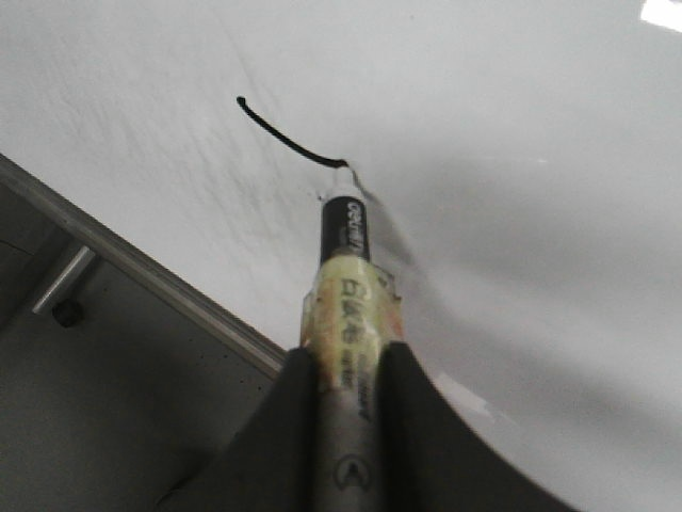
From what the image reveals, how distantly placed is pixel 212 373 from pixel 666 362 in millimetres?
1103

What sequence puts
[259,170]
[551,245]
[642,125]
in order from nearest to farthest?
[642,125] → [551,245] → [259,170]

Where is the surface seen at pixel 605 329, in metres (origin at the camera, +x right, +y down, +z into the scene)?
(0.078, 0.025, 0.157)

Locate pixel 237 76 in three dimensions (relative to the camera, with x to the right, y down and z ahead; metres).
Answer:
(-0.040, -0.062, 0.192)

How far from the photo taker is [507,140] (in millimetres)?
148

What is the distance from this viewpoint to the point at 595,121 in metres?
0.14

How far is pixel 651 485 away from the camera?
0.564ft

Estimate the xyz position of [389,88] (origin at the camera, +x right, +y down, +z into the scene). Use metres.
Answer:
(0.014, -0.048, 0.161)

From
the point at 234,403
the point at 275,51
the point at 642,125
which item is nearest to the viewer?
the point at 642,125

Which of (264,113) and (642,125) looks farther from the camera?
(264,113)

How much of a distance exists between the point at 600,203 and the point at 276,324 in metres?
0.15

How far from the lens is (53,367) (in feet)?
4.08

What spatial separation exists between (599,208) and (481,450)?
0.306 feet

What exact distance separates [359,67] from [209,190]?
0.10 meters

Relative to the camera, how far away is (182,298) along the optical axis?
10.66 inches

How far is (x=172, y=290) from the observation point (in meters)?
0.27

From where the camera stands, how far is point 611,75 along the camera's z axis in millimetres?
128

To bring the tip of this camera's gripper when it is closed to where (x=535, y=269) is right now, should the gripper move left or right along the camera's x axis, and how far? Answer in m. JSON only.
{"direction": "right", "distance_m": 0.058}

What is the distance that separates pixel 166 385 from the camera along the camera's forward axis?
1.17m

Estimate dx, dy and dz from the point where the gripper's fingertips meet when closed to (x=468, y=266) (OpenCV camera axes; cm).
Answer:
(4.0, -2.5, 5.6)

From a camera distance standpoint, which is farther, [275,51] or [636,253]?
[275,51]

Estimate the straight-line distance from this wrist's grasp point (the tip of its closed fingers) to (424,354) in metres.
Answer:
0.09

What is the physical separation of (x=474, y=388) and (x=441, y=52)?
0.12 m

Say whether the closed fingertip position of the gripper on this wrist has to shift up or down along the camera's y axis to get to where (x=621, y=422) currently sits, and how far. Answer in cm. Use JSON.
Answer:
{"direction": "down", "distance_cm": 2.5}

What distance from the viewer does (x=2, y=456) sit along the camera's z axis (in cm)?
119.8

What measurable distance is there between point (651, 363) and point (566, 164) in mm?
65

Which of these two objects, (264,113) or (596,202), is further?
(264,113)
